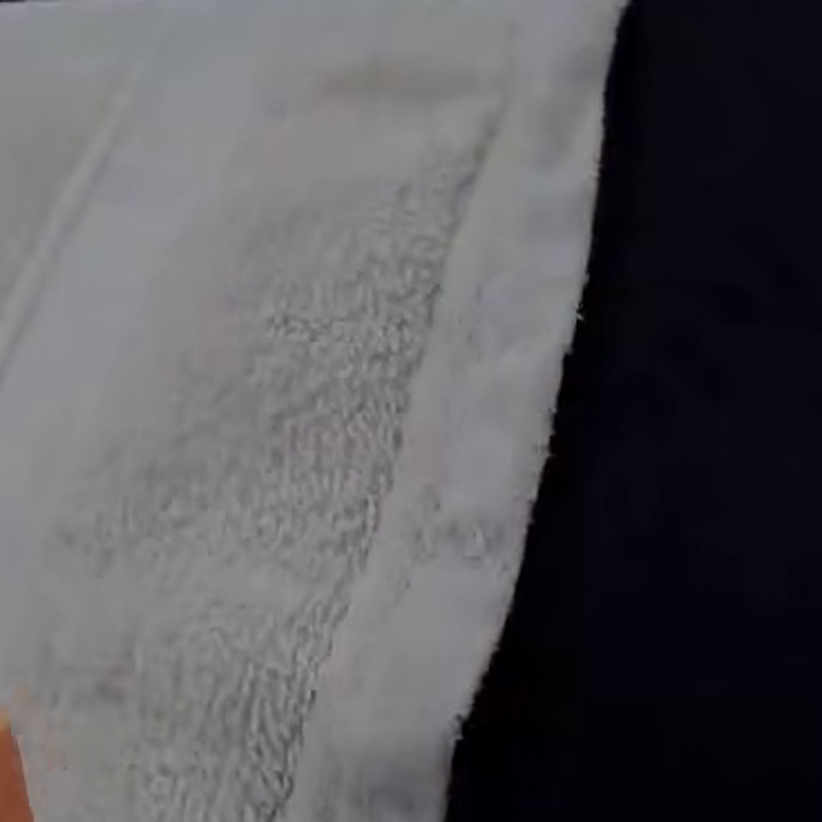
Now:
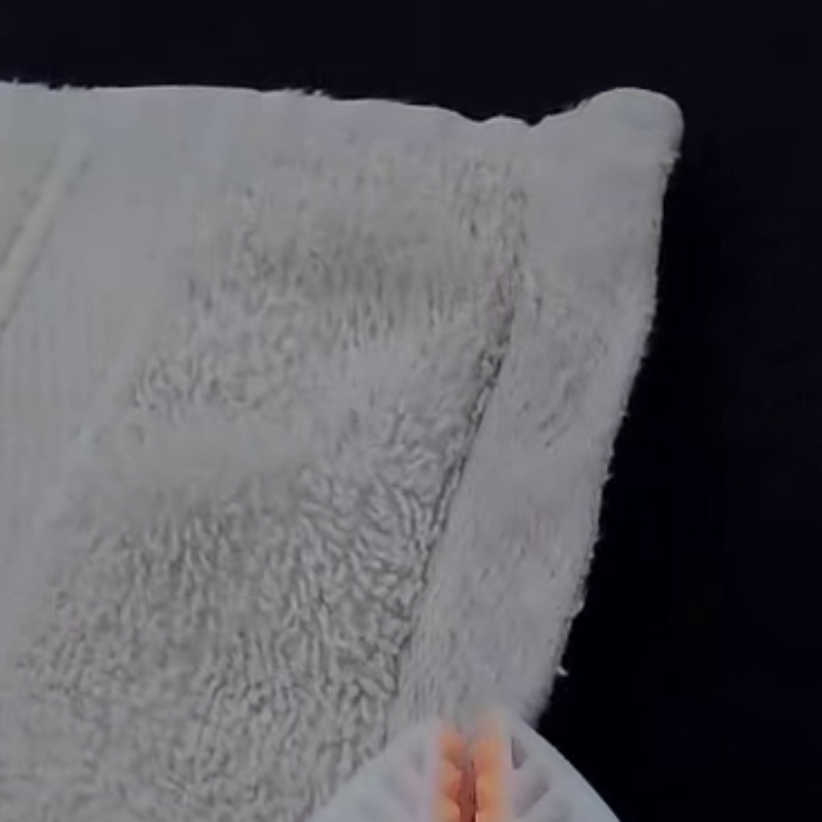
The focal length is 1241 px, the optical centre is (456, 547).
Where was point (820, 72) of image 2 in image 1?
out of view
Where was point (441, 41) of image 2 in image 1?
out of view
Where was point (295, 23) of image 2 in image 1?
out of view
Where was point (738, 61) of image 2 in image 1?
out of view
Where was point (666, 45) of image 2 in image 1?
out of view
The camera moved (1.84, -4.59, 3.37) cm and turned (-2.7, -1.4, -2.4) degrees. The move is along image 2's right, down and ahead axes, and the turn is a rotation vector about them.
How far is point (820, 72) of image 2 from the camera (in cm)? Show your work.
Match in image 1: out of view, so can't triangulate
Estimated depth ≈ 16.6 cm
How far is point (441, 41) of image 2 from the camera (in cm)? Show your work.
Match in image 1: out of view, so can't triangulate
Estimated depth ≈ 18.2 cm
